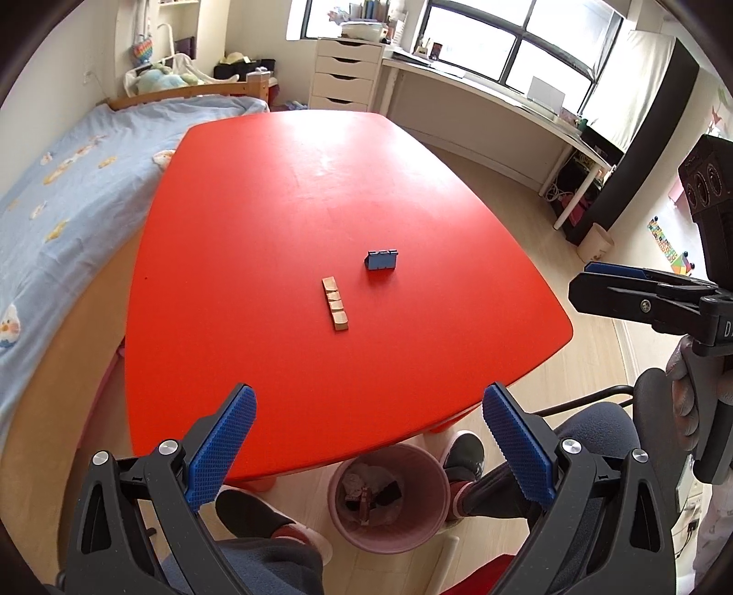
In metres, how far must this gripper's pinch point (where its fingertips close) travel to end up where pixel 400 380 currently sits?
0.108

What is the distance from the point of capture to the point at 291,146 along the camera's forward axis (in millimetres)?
441

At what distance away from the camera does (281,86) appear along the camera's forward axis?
5.113 feet

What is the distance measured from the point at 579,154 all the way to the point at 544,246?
0.923 metres

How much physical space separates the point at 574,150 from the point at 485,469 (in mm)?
2116

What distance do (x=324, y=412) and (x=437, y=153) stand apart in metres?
1.991

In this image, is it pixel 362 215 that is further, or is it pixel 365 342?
pixel 362 215

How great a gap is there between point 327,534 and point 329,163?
0.751 meters

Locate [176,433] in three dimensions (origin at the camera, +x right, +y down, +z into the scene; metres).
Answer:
(-0.150, 0.095, 0.165)

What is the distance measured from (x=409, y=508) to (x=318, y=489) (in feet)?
0.682

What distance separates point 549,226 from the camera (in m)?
1.513

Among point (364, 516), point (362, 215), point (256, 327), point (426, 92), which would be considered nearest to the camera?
point (256, 327)

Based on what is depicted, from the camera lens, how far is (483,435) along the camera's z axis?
0.689 m

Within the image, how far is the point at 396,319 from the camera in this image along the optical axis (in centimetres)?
26.8

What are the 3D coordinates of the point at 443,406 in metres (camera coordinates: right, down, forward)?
(0.063, 0.082, 0.225)

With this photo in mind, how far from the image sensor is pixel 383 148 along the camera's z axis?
49.5 cm

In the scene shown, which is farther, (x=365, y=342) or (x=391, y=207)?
(x=391, y=207)

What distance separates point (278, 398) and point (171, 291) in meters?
0.159

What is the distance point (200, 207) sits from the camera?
0.310 m

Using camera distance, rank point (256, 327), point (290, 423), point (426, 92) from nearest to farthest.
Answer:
point (290, 423)
point (256, 327)
point (426, 92)

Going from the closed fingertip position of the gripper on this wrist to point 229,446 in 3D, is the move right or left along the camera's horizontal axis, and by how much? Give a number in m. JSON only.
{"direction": "left", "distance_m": 0.050}

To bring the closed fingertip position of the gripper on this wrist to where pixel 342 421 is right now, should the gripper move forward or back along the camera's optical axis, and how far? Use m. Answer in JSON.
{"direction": "forward", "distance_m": 0.073}

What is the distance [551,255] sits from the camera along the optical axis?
1307mm

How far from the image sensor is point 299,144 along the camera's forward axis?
45.0cm

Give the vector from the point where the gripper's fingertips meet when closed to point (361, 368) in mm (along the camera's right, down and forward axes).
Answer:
(-7, 14, 101)

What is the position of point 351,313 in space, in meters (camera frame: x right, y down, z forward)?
(-0.017, 0.003, 0.262)
